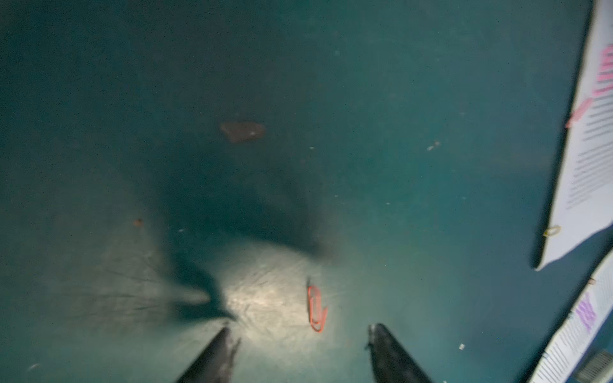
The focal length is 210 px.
### Measured only along the gripper's pointing direction, how far away from the fingertips is the red paperclip at column 318, row 315?
Something like 1.0 inches.

### Which way is the red paperclip at column 318, row 315 from the fingertips, left or right, and how far?
I'd say 0.4 inches to the right.

